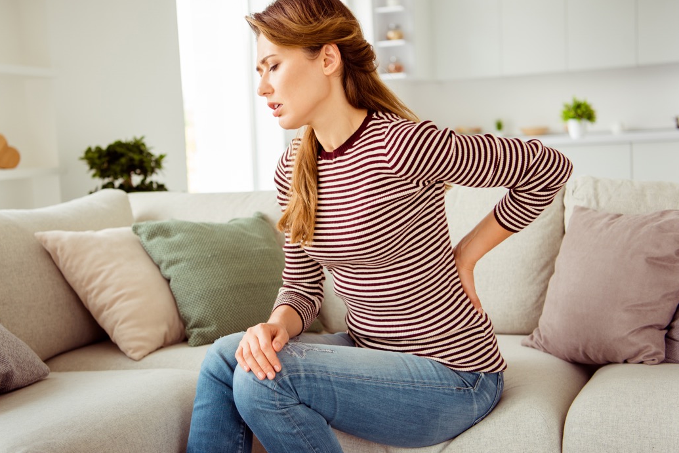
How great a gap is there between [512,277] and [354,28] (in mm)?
998

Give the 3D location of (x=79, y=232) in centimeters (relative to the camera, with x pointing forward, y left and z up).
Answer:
(217, 78, -2)

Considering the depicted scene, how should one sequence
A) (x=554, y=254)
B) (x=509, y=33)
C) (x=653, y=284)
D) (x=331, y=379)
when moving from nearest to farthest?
(x=331, y=379) < (x=653, y=284) < (x=554, y=254) < (x=509, y=33)

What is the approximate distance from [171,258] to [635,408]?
1.31m

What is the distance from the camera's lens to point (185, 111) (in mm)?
4710

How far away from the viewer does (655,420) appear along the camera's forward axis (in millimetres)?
1476

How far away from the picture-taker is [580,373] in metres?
1.87

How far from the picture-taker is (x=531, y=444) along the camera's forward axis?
59.4 inches

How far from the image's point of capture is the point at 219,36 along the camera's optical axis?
199 inches

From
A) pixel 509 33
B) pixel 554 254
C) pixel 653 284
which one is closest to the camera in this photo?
pixel 653 284

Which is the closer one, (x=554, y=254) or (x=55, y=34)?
(x=554, y=254)

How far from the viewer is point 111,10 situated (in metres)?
3.89

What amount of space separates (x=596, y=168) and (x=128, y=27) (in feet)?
12.5

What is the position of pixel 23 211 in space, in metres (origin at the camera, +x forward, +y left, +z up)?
(2.21, 0.96, 0.05)

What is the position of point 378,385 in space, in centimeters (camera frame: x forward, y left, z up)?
(139, -7, -30)

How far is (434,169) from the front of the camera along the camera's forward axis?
4.51 feet

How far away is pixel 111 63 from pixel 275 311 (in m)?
2.77

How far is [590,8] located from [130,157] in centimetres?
465

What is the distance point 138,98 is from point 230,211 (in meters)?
1.83

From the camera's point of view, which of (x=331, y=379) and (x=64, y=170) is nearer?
(x=331, y=379)

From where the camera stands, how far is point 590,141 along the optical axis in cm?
589

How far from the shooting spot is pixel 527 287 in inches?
84.2
